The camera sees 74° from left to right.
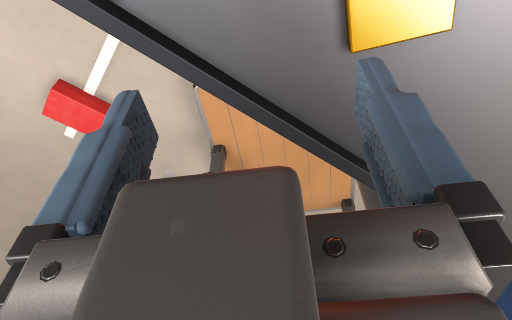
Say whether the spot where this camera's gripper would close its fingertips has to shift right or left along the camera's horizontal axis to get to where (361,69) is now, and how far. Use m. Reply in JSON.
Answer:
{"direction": "right", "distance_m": 0.045}

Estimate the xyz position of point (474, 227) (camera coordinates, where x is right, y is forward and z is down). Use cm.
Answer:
(5.0, 7.8, 1.6)

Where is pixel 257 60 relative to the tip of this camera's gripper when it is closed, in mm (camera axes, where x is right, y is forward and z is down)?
(4, 174, -70)

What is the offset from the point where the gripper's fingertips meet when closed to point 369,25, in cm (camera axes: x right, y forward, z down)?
(10.2, 14.0, -9.0)

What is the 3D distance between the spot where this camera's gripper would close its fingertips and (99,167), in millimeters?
71

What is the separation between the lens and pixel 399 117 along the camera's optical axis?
4.31 inches

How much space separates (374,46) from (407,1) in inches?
1.69

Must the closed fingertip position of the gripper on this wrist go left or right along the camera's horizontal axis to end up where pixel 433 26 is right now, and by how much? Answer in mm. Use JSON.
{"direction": "right", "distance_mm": 158}

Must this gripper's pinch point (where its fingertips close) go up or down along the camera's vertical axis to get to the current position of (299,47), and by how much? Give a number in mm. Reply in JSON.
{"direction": "up", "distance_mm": 80}

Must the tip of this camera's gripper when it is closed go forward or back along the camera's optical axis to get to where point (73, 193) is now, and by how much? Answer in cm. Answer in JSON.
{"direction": "back", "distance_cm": 5.1}

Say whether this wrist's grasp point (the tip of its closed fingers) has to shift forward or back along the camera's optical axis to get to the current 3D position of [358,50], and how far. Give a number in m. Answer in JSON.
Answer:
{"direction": "forward", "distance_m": 0.156}

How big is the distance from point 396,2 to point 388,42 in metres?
0.035

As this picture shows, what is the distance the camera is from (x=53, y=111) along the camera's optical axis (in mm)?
1292

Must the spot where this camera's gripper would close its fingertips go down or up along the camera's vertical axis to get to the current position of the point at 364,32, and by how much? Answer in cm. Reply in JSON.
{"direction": "up", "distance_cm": 8.6}

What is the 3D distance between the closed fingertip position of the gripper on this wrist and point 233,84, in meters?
0.184

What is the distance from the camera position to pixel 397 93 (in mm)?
119

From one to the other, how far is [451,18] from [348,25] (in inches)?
3.45

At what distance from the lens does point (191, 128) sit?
1453 mm

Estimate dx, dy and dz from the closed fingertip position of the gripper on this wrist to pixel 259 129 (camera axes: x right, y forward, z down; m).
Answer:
(0.016, 1.127, -0.088)

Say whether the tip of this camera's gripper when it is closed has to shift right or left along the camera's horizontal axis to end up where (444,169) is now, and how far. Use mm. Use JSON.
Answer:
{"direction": "right", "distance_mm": 53}
